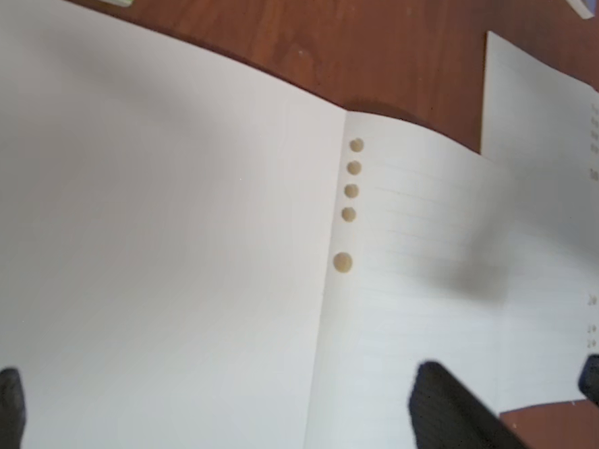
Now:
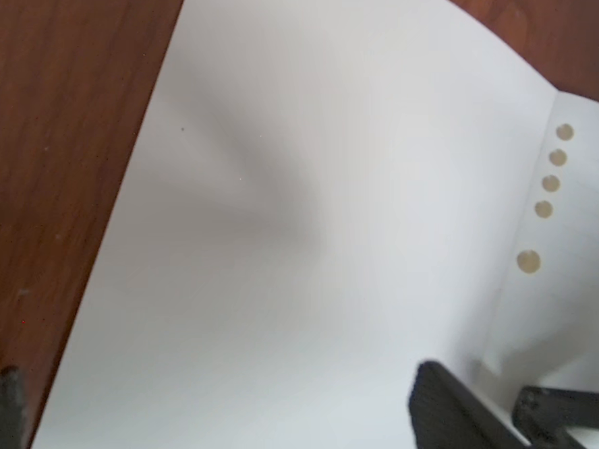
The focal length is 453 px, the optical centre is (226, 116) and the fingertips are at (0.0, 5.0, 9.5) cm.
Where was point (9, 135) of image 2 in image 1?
out of view
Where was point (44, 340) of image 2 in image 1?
out of view
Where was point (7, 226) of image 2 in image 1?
out of view
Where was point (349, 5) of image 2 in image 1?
[129, 73]
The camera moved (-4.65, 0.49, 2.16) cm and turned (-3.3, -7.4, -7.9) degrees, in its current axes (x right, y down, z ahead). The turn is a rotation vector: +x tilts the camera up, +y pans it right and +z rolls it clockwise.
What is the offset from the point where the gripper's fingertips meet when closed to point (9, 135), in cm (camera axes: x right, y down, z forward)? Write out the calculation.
Match in image 1: out of view, so can't triangulate
Estimated depth ≈ 10.0 cm
Right of the camera = (x - centre x) * depth / focal length = (9 - 226) * 10.0 / 453 = -4.8 cm
Down from the camera = (y - centre y) * depth / focal length = (135 - 116) * 10.0 / 453 = 0.4 cm
From the fingertips = (right, down, depth) - fingertips = (-4.8, 0.4, 10.0) - (0.0, 5.0, 9.5) = (-4.8, -4.6, 0.5) cm
Would closing now pinch that exact spot? no
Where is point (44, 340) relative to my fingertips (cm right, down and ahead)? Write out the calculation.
Match in image 1: out of view, so can't triangulate
Estimated depth ≈ 10.6 cm
Right of the camera ≈ -4.3 cm
Down from the camera ≈ 4.9 cm
From the fingertips = (right, down, depth) - fingertips = (-4.3, 4.9, 10.6) - (0.0, 5.0, 9.5) = (-4.3, -0.1, 1.1) cm
Would closing now pinch that exact spot? maybe
